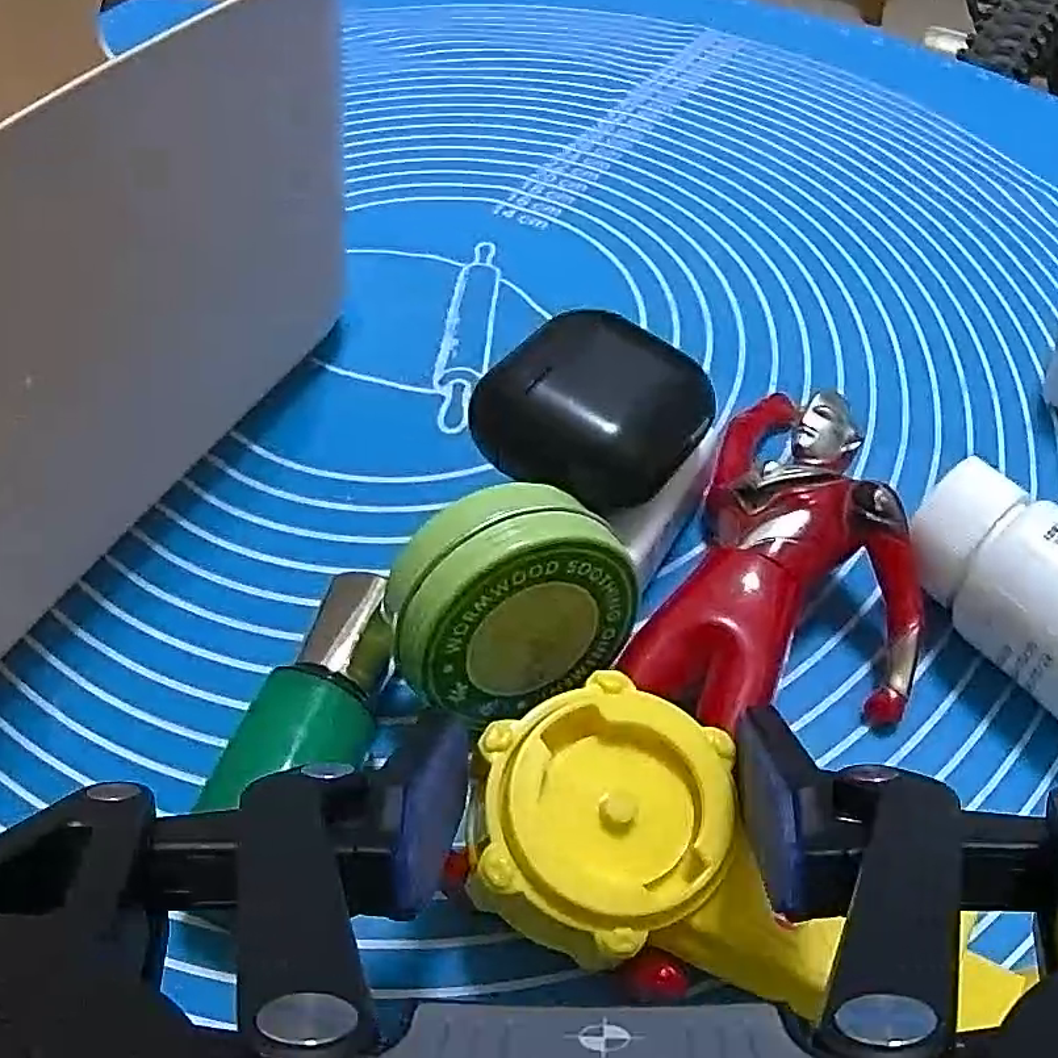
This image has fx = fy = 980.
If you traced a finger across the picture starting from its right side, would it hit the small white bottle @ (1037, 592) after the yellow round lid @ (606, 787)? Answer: No
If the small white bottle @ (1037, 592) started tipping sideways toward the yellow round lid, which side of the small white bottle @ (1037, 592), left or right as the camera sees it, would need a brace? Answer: Left
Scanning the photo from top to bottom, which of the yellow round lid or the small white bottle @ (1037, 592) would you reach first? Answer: The small white bottle
